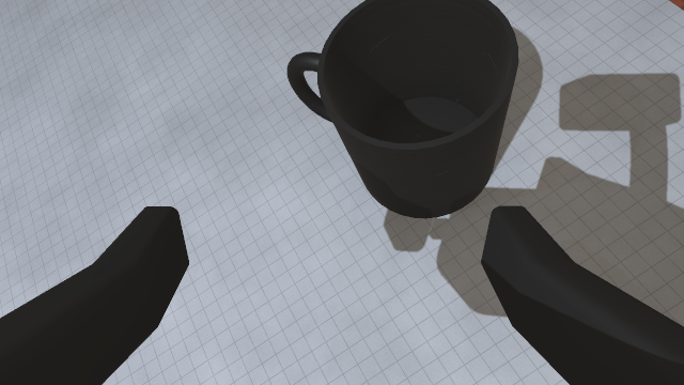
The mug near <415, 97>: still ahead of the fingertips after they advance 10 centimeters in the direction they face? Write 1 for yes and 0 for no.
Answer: 1
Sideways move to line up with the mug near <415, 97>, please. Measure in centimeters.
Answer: 5.7 centimeters right.
